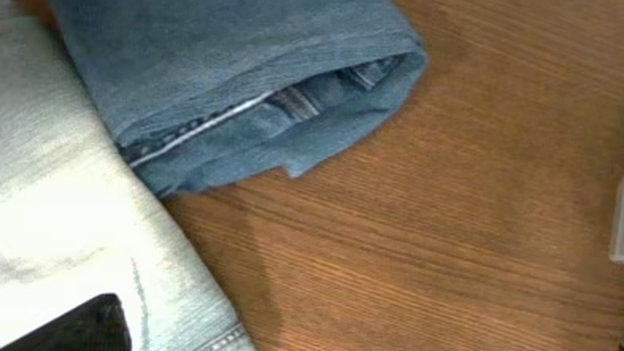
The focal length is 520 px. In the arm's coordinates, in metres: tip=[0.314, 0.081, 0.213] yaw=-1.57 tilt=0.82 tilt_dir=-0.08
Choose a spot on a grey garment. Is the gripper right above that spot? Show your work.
Grey garment: at (242, 42)
Spot straight below the gripper: (345, 329)
Gap right in the image ≈ -0.066 m
Gap up in the image ≈ 0.152 m
Image right, in the arm's axes = (cos(yaw), sin(yaw)) = (cos(-1.57), sin(-1.57)) = (0.001, -1.000)
Image up, in the arm's axes = (-sin(yaw), cos(yaw)) = (1.000, 0.001)
Move = gap right × image right + gap up × image up = -0.066 × (0.001, -1.000) + 0.152 × (1.000, 0.001) = (0.152, 0.066) m
Target = tip + move = (0.314, 0.081) + (0.152, 0.066) = (0.466, 0.147) m
Distance to move = √(0.152² + 0.066²) = 0.166 m
Lined up (within 0.02 m)? 0.166 ≥ 0.02, so no
